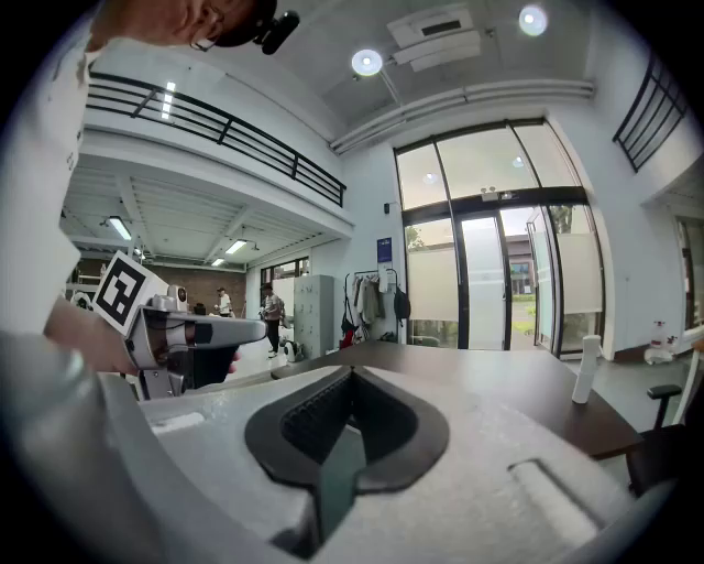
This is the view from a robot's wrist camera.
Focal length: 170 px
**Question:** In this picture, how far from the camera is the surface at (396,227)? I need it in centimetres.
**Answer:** It's 284.1 centimetres away.

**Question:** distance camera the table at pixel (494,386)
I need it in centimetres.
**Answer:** Approximately 42.7 centimetres.

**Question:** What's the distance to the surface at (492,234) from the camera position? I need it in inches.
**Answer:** Looks like 85.4 inches.

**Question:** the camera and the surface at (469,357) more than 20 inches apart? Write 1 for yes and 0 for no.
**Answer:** 1

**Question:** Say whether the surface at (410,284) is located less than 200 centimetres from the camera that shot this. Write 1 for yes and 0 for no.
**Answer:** 0

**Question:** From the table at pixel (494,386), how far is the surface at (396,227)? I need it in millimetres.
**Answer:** About 2789 millimetres.

